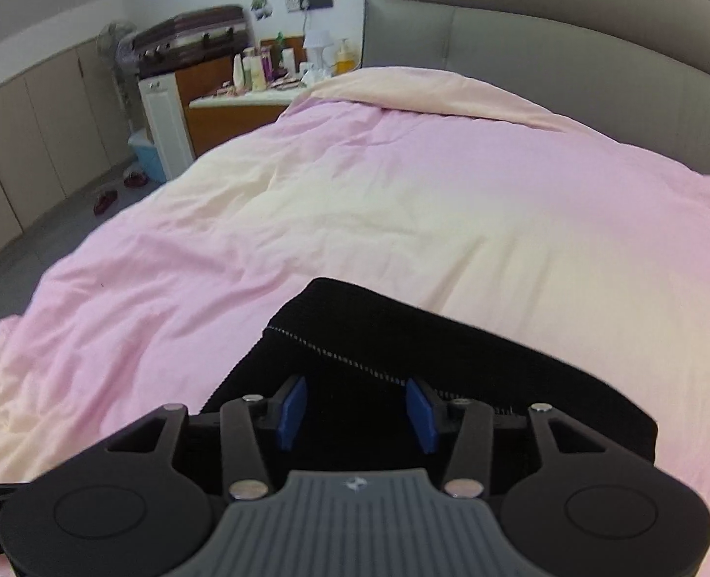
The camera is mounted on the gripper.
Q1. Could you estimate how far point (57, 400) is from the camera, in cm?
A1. I'd say 29.0 cm.

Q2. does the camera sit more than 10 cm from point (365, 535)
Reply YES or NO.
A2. NO.

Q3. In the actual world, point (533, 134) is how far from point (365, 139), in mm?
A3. About 331 mm.

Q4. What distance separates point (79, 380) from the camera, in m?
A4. Roughly 0.312 m from the viewpoint.

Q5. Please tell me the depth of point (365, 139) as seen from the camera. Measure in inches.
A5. Maybe 25.3 in.

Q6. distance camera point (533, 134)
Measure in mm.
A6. Close to 607 mm.

